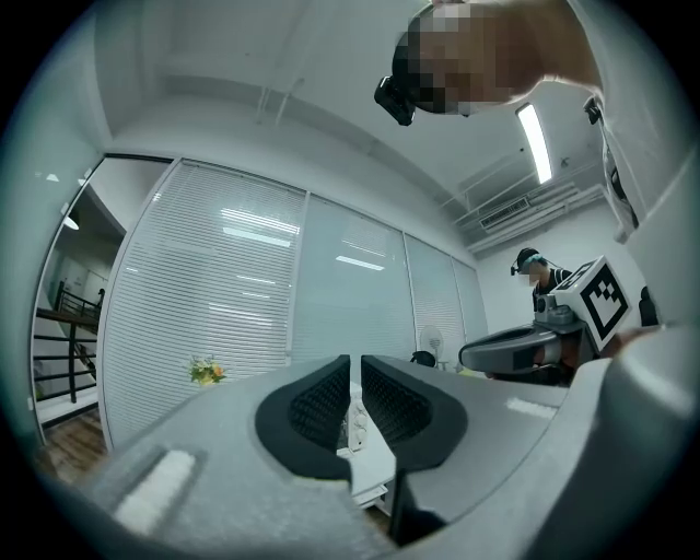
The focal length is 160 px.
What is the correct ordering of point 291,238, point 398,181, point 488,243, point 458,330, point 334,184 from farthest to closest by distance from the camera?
point 488,243, point 398,181, point 458,330, point 334,184, point 291,238

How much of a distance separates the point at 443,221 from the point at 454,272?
906mm

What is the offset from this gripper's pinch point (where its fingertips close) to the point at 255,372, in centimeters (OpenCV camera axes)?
(-51.3, 45.1, 63.0)

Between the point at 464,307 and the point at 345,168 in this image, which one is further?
the point at 464,307

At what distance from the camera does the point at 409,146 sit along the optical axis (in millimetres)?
1576

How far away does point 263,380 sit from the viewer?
0.216 feet

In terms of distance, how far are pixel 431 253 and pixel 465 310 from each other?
0.992m

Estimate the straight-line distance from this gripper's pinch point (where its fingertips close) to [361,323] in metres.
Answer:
1.074

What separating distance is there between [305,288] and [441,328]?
1.496 meters

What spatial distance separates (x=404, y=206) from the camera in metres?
1.895

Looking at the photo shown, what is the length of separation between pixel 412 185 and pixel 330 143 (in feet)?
4.455

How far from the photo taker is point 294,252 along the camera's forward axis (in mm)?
1055

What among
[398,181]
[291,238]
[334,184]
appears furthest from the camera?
[398,181]

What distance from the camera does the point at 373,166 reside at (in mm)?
1825

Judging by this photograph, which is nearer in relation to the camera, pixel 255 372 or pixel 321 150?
pixel 255 372

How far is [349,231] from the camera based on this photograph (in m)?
1.338

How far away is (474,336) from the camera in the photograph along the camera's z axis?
79.78 inches

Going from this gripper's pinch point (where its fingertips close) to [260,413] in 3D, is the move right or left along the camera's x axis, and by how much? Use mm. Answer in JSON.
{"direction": "left", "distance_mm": 39}

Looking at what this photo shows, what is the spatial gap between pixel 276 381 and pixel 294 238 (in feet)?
3.663

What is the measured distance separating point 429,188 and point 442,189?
21.9 centimetres

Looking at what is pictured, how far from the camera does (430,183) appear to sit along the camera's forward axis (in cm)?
216.6

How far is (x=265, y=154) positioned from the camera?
3.652 ft

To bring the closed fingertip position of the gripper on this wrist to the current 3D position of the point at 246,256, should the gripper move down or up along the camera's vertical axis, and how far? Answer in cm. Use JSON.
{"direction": "up", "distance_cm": 18.3}

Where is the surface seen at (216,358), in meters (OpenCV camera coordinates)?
(-0.692, 0.414, 0.663)

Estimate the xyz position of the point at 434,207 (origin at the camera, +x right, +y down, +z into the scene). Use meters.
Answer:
(1.367, -1.148, 2.387)

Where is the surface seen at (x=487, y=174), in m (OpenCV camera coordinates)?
(1.943, -1.473, 1.711)
